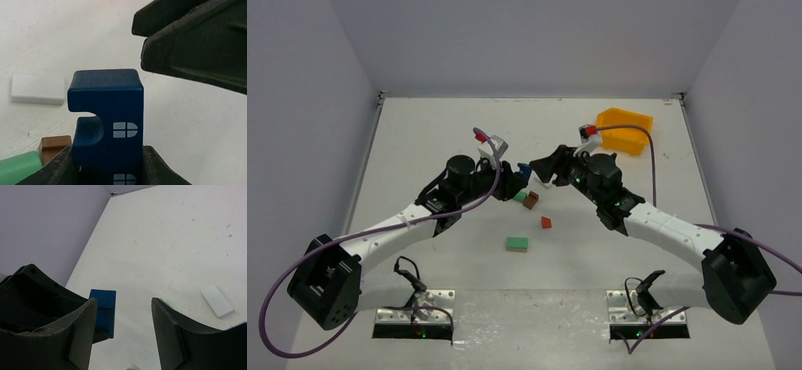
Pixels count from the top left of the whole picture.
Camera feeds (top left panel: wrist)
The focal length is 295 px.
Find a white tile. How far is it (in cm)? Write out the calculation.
Pixel: (37, 89)
Endpoints: (37, 103), (39, 73)
Size in the image = √((39 − 37)² + (103 − 73)²) = 30 px
Physical size ≈ 3.4 cm
Distance from the camera = focal length × physical size ÷ size in the image = 295 × 3.4 ÷ 30 = 33.4 cm
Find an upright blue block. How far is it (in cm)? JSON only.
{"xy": [105, 104], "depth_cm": 11.5}
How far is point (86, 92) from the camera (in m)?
0.11
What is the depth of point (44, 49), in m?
0.37
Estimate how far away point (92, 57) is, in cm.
38.8
